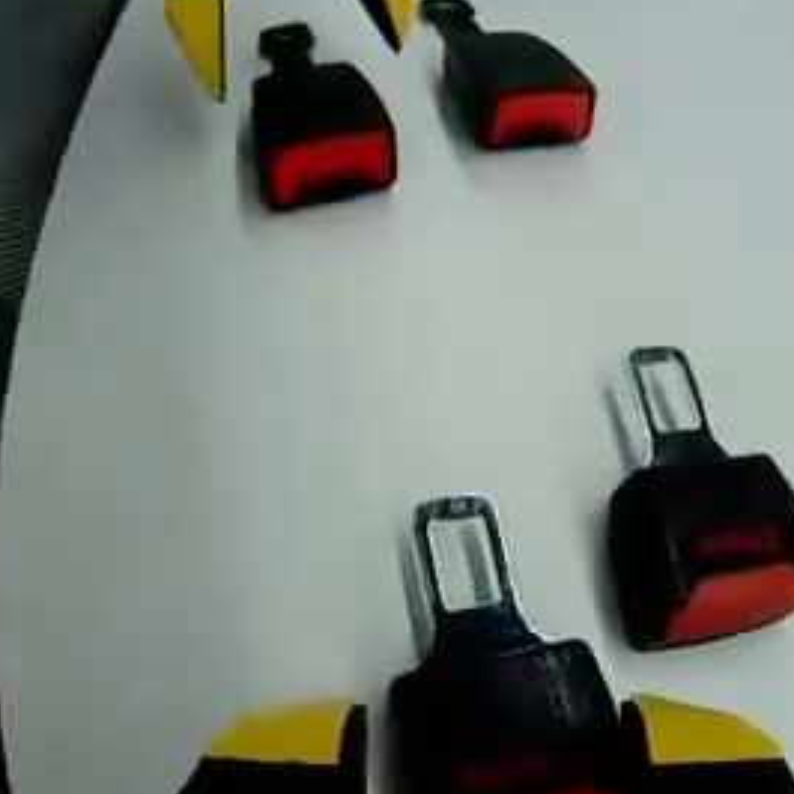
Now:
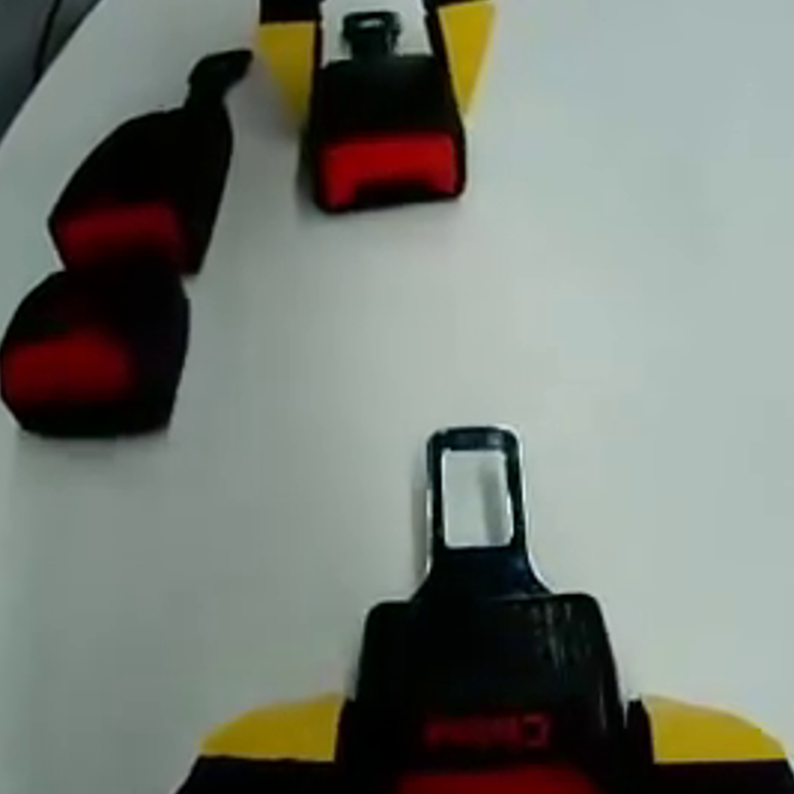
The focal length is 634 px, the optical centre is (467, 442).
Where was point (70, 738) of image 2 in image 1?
[303, 575]
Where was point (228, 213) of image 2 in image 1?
hidden
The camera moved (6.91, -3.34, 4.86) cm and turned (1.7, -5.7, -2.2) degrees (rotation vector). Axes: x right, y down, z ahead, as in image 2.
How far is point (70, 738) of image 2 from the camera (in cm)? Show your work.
Same point in image 1: (303, 575)
Lens distortion: too large to triangulate
Estimated depth ≈ 12.2 cm
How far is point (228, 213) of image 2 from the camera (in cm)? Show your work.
Same point in image 1: hidden, so can't triangulate
Estimated depth ≈ 21.2 cm
